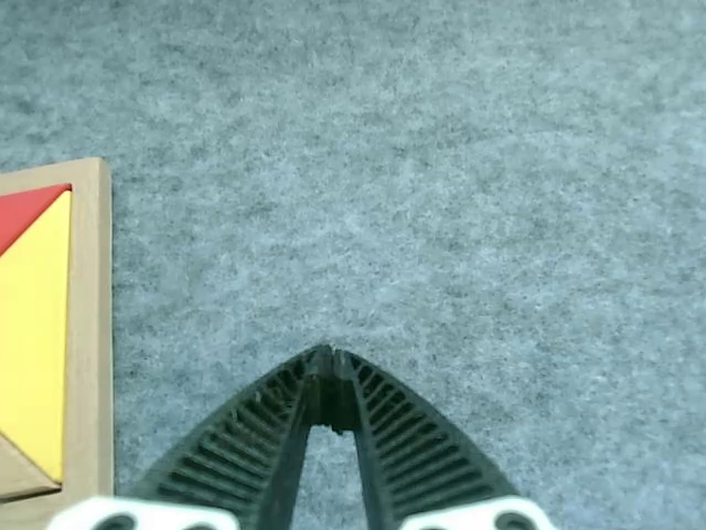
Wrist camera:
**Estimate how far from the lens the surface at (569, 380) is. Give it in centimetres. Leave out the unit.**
15.0

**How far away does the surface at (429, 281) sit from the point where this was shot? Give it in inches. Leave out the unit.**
6.4

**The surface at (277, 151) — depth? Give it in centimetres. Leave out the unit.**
18.4

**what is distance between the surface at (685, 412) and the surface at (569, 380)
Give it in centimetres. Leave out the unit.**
3.3

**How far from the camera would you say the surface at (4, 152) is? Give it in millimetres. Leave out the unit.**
191

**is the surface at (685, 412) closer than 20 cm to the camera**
Yep.

